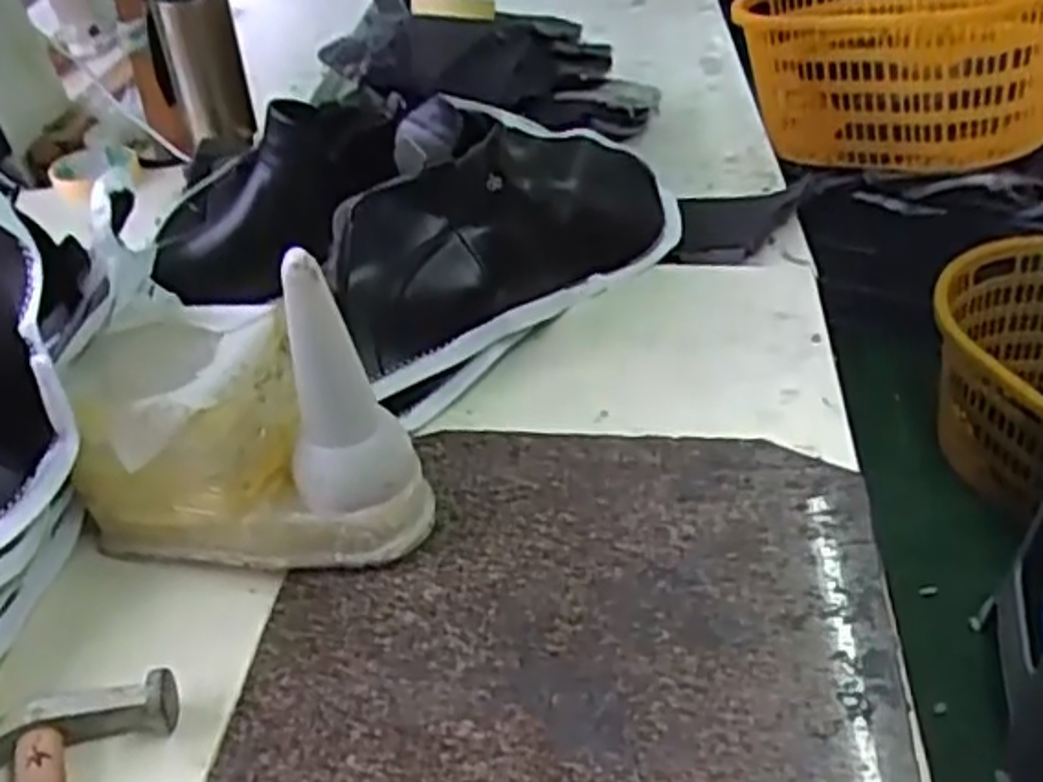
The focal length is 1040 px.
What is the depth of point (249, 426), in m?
0.55
